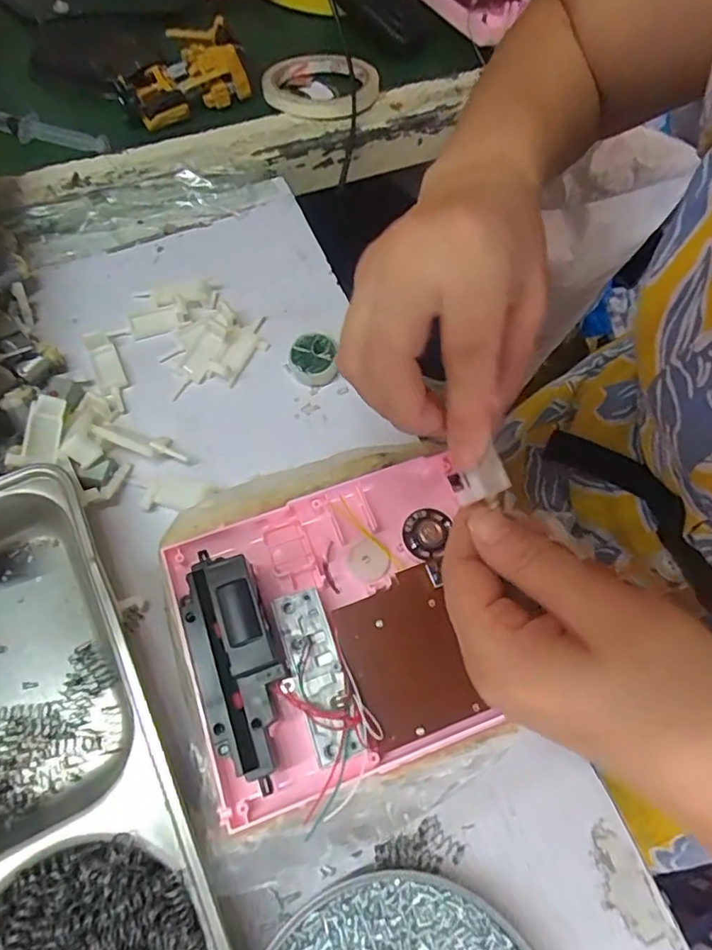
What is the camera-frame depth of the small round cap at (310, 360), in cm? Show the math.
Opposite edges: (313, 332), (313, 388)
True span parallel to the image plane ≈ 3.7 cm
Span in pixels = 388 - 332 = 56 px
Focal length ≈ 560 px
Depth = focal length × true span / span in pixels = 560 × 3.7 / 56 = 37.0 cm
